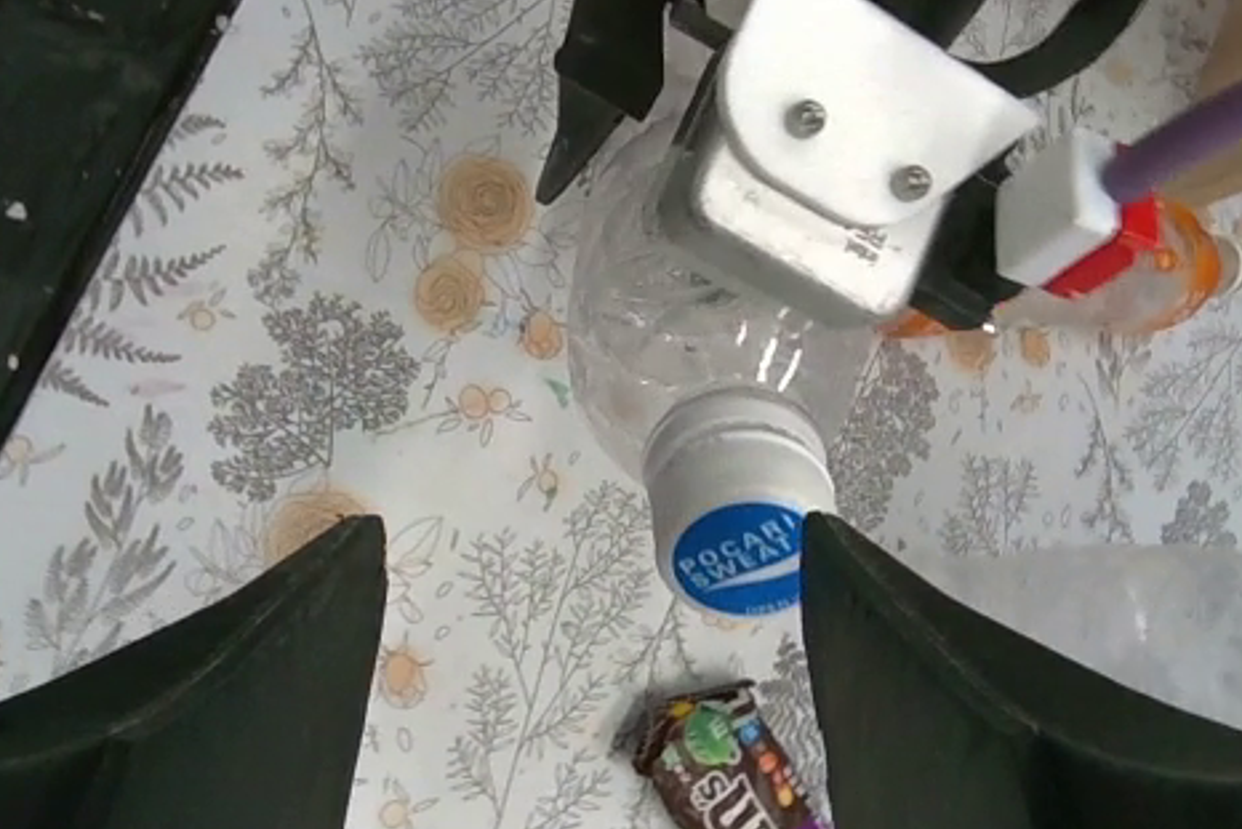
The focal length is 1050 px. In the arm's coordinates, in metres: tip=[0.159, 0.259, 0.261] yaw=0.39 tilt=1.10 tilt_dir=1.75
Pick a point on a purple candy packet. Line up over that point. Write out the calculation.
Purple candy packet: at (710, 753)
Spot straight below the gripper: (331, 579)
Error right in the picture: about 0.141 m
Error up in the picture: about -0.064 m
Picture right, in the arm's axes = (cos(yaw), sin(yaw)) = (cos(0.39), sin(0.39)) = (0.925, 0.380)
Picture up, in the arm's axes = (-sin(yaw), cos(yaw)) = (-0.380, 0.925)
Move = error right * picture right + error up * picture up = 0.141 * (0.925, 0.380) + (-0.064) * (-0.380, 0.925) = (0.155, -0.006) m
Target = tip + move = (0.159, 0.259) + (0.155, -0.006) = (0.314, 0.253) m
Length of the move = sqrt(0.155^2 + (-0.006)^2) = 0.155 m
Lined up before the move (within 0.02 m)? 0.155 >= 0.02, so no
